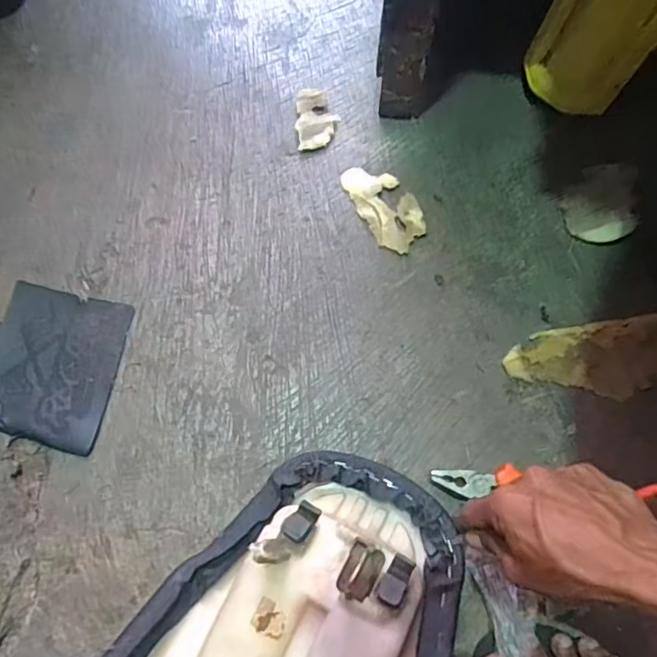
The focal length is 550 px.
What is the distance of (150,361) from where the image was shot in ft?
1.80

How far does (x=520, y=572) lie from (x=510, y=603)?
0.13 meters

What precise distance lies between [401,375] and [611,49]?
0.39 metres

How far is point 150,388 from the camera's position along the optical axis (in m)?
0.54

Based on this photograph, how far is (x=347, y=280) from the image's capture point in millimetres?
581

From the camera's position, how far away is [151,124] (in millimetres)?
625

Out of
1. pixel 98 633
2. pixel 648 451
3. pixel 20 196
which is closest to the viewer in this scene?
pixel 98 633

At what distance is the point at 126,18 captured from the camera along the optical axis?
668 millimetres

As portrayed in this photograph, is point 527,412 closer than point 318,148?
Yes

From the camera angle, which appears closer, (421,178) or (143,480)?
(143,480)

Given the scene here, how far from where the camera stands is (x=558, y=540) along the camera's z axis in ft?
1.12

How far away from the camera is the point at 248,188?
0.61 metres

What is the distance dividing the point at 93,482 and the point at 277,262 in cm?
28.0

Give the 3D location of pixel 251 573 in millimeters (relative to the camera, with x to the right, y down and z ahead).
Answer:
(-59, 189, 423)

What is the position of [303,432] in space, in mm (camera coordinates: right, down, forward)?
(-24, 101, 535)

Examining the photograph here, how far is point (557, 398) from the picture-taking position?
543 mm

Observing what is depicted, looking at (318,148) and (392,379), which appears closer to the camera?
(392,379)

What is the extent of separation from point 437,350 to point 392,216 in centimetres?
15.3

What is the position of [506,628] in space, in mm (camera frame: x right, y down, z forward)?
(149, 251, 460)

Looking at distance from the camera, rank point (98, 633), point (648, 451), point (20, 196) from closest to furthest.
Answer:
1. point (98, 633)
2. point (648, 451)
3. point (20, 196)

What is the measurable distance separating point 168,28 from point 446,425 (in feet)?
1.88

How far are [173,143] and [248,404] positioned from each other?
310 millimetres

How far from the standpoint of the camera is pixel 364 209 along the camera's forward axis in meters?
0.60
